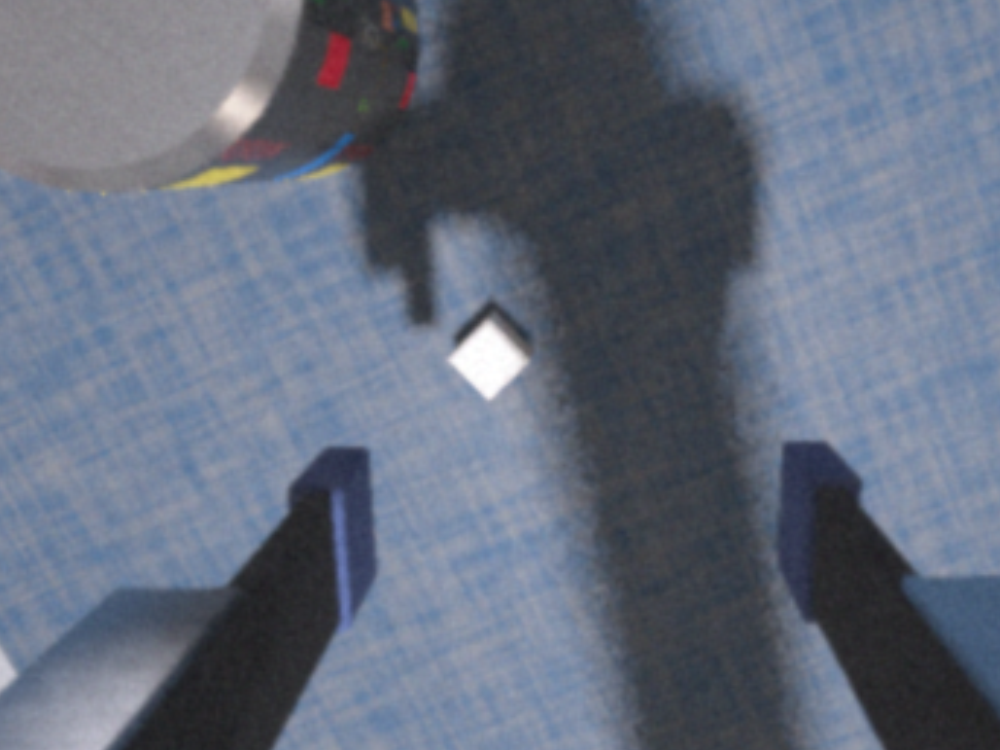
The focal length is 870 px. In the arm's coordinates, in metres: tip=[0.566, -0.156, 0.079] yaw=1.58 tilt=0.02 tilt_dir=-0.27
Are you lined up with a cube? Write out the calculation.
Cube: at (491, 354)
Spot straight below the gripper: (580, 373)
Offset right in the image: about -0.025 m
Offset up in the image: about 0.010 m
Image right, in the arm's axes = (cos(yaw), sin(yaw)) = (cos(1.58), sin(1.58)) = (-0.009, 1.000)
Image up, in the arm's axes = (-sin(yaw), cos(yaw)) = (-1.000, -0.009)
Move = offset right * image right + offset up * image up = -0.025 * (-0.009, 1.000) + 0.010 * (-1.000, -0.009) = (-0.010, -0.025) m
Goal = tip + move = (0.566, -0.156) + (-0.010, -0.025) = (0.556, -0.181) m
Length of the move = sqrt((-0.010)^2 + (-0.025)^2) = 0.027 m
Lined up (within 0.02 m)? 0.027 >= 0.02, so no
